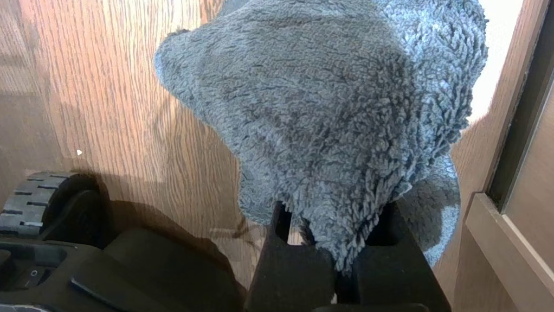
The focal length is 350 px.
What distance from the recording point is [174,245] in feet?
1.708

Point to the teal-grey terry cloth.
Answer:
(330, 88)

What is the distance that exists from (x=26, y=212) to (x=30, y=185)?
39 millimetres

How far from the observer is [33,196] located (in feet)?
1.433

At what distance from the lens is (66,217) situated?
45.1 centimetres

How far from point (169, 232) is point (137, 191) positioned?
0.086 m

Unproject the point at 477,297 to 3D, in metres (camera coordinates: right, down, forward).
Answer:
(0.372, 0.263, 0.628)

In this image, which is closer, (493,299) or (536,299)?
(536,299)

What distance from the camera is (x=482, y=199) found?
0.487 metres

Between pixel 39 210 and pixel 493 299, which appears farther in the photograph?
pixel 493 299

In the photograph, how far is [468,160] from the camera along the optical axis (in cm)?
49.3

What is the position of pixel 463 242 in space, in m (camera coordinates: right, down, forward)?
(0.321, 0.149, 0.586)

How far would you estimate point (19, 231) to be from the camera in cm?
42.0

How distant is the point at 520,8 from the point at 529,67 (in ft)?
0.234

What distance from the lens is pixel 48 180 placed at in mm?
461

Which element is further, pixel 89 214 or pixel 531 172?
pixel 89 214

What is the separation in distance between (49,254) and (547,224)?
529 millimetres

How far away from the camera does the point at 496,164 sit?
0.474m
